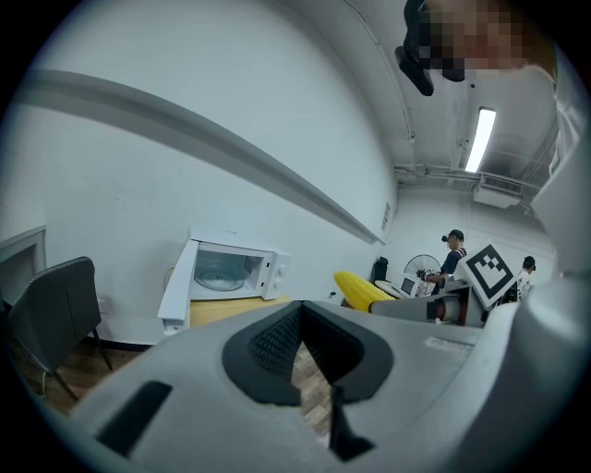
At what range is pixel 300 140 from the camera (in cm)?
89.9

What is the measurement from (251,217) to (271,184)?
0.292 metres

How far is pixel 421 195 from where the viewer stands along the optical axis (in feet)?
8.865

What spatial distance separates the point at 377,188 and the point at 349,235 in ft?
3.002

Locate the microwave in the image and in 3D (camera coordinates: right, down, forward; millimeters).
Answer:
(231, 270), at (-392, 211, 756)

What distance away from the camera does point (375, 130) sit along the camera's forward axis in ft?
5.543

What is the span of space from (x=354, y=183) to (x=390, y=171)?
169.5cm

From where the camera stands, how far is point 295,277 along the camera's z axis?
1.381 meters

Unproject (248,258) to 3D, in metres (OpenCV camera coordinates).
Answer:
(-0.268, 0.129, 0.723)

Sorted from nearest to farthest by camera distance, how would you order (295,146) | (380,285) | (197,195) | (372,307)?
(372,307), (197,195), (295,146), (380,285)

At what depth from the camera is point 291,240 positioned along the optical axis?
4.097ft

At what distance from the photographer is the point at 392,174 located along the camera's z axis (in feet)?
8.454

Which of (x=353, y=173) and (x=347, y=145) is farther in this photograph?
(x=353, y=173)

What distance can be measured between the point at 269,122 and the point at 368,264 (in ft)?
9.951

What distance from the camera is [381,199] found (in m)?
2.244

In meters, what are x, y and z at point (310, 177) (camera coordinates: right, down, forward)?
(0.096, -0.439, 1.032)

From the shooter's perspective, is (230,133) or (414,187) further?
(414,187)

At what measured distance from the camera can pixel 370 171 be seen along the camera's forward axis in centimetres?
174.5
